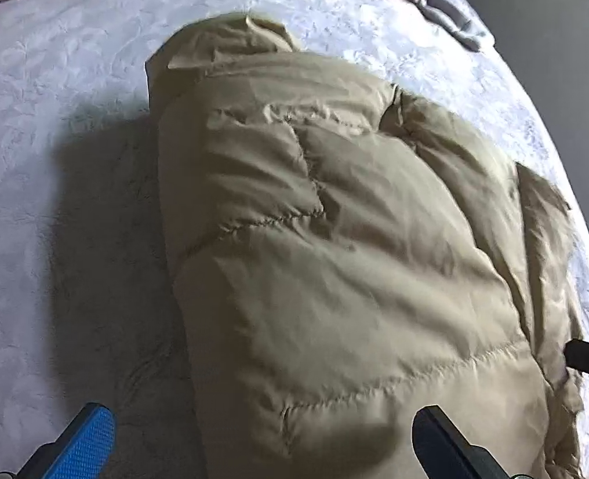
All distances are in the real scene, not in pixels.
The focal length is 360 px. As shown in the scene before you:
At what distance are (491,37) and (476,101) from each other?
251mm

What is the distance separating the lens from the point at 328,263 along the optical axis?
0.132m

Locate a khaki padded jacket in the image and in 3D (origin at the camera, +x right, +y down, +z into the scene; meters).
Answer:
[351, 279], at (0.021, 0.014, 0.132)

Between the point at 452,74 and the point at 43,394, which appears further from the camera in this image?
the point at 452,74

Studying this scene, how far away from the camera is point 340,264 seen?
0.437ft

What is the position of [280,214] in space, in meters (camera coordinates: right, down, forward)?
(-0.005, -0.010, 0.140)

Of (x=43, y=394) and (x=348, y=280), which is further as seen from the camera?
(x=43, y=394)

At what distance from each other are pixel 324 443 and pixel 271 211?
0.089m

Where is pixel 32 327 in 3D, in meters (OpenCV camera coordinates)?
(-0.171, 0.051, 0.181)

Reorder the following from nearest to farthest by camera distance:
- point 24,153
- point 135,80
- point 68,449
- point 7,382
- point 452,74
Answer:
point 68,449
point 7,382
point 24,153
point 135,80
point 452,74

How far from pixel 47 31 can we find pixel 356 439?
47.4 cm

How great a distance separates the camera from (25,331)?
17.9cm

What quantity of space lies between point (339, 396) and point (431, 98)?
1.306 ft

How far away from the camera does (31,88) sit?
0.789ft

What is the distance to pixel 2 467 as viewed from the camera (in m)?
0.137

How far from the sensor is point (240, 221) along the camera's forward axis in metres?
0.139

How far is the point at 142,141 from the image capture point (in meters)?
0.256

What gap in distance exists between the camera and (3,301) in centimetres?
17.7
